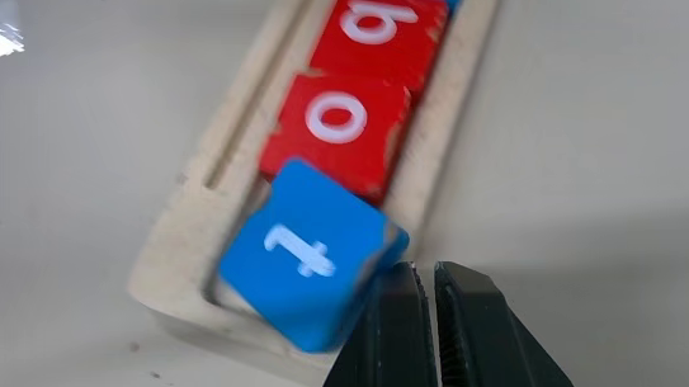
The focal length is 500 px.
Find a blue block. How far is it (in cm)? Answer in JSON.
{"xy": [300, 260], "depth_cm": 10.5}
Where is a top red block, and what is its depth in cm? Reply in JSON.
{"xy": [381, 32], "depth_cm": 13.0}
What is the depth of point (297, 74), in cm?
12.8
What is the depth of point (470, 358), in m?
0.07
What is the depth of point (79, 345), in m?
0.13
